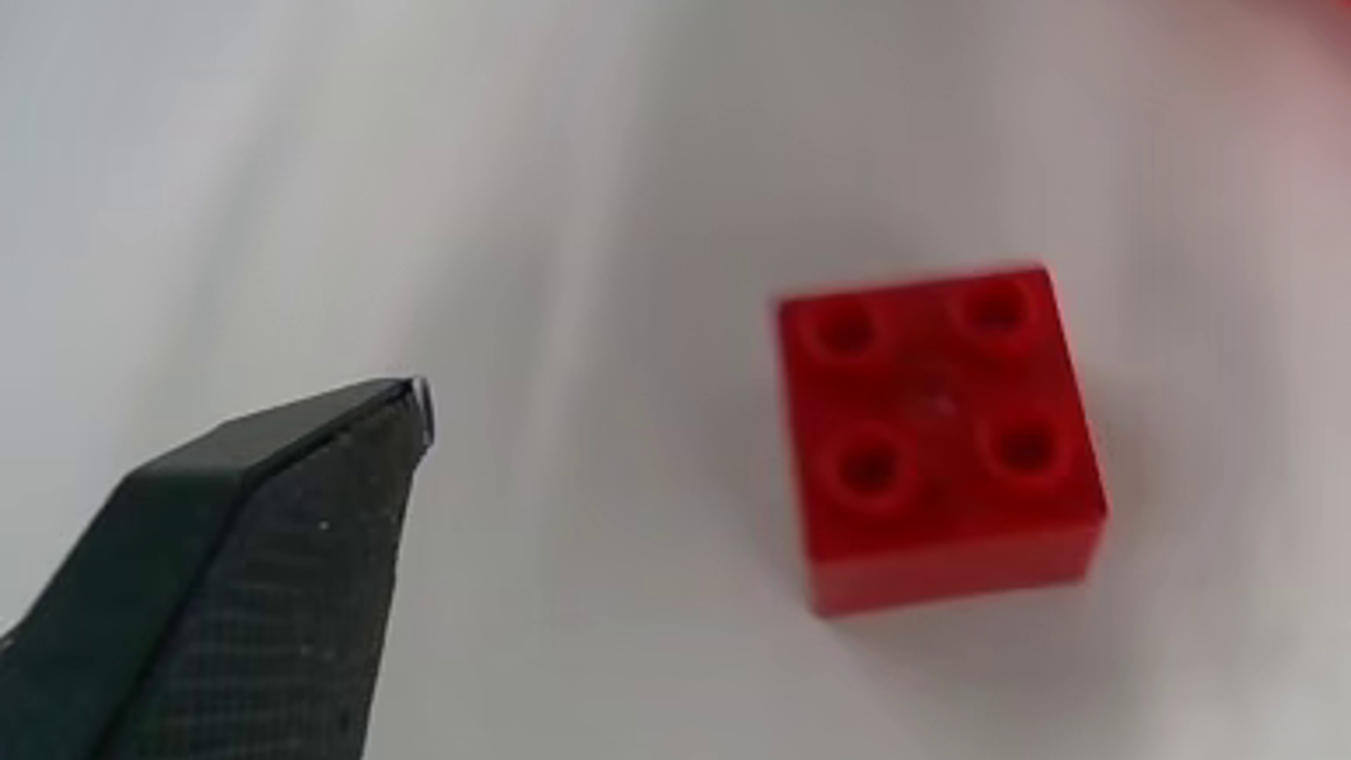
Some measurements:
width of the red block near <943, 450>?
About 0.031 m.
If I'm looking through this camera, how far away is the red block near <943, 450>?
About 0.145 m.
